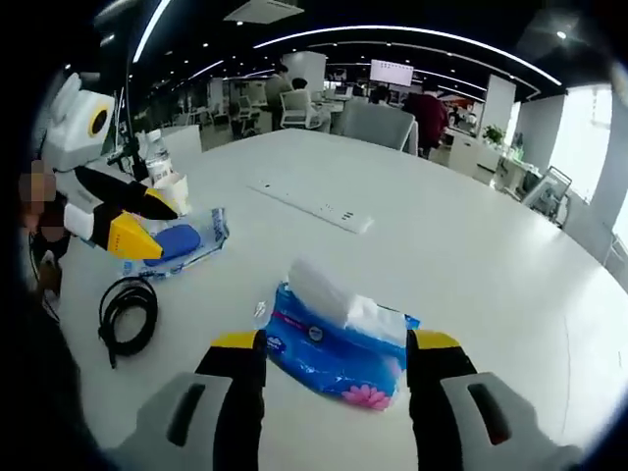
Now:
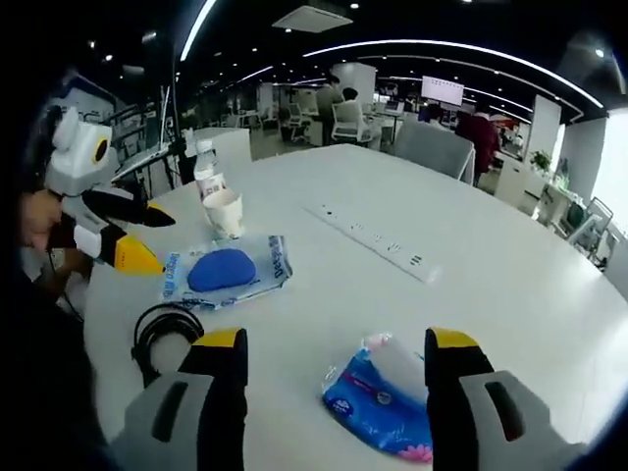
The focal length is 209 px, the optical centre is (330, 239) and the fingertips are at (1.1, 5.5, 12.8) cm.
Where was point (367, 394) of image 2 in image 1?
[299, 331]
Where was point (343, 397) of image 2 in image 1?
[275, 335]
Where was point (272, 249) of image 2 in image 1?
[213, 219]
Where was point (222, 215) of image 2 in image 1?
[170, 194]
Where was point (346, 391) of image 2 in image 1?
[278, 328]
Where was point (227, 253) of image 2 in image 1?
[176, 229]
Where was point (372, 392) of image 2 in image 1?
[303, 329]
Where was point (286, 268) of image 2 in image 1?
[224, 231]
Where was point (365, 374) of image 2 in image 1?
[292, 308]
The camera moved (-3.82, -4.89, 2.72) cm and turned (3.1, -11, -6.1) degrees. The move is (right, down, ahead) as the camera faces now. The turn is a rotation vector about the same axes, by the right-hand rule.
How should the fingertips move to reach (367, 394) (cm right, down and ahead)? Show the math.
Match in image 1: (299, 331)
Lens distortion: too large to triangulate
Depth ~ 15.0 cm
Right of the camera ~ 3.3 cm
Down from the camera ~ 14.2 cm
Offset = (right, down, depth) - fingertips = (3.3, 14.2, 15.0) - (1.1, 5.5, 12.8) = (2.2, 8.7, 2.2) cm
Is that point where the fingertips would close? no
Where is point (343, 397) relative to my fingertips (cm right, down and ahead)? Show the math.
Match in image 1: (275, 335)
Lens distortion: too large to triangulate
Depth ~ 14.7 cm
Right of the camera ~ 1.2 cm
Down from the camera ~ 14.1 cm
Offset = (right, down, depth) - fingertips = (1.2, 14.1, 14.7) - (1.1, 5.5, 12.8) = (0.1, 8.6, 1.9) cm
Is that point where the fingertips would close? no
